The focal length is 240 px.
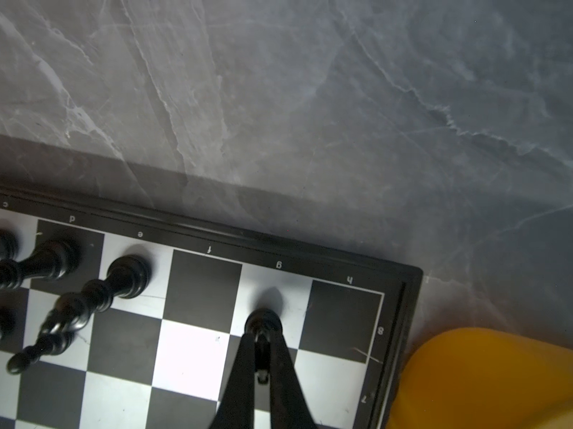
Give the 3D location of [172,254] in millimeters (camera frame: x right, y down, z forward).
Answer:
(-58, 19, 116)

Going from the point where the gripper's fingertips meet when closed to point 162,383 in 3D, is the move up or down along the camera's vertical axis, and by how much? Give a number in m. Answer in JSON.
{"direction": "down", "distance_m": 0.036}

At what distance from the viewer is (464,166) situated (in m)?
0.143

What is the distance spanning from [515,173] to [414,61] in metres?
0.080

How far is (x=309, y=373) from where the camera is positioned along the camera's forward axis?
12.8 cm

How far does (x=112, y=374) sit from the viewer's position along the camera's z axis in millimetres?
120

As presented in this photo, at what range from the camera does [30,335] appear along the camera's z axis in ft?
0.377

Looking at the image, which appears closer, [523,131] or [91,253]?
[91,253]

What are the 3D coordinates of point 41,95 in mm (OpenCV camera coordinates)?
(-140, -64, 121)

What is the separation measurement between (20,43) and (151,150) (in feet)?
0.304

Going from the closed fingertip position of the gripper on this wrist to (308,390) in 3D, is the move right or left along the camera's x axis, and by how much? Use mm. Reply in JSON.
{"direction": "right", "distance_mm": 22}

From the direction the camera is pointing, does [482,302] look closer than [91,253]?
No

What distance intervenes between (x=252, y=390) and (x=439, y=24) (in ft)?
0.586

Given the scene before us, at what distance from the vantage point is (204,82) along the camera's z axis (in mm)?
128

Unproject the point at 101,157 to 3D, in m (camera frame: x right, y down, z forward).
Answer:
(-0.107, -0.031, 0.127)

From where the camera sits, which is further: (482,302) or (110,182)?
(482,302)

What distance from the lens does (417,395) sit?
0.127 m

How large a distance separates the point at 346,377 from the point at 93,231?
14.6cm

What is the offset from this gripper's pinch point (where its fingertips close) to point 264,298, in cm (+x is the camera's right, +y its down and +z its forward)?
(0.0, -0.9, 2.7)

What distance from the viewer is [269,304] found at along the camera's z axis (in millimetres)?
122

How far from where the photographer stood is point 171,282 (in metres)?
0.117

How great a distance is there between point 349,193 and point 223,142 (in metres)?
0.076

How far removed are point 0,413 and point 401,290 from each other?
223 millimetres

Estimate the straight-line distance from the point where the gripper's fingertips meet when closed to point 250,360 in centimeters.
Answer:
1.9

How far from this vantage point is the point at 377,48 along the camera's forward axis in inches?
5.23
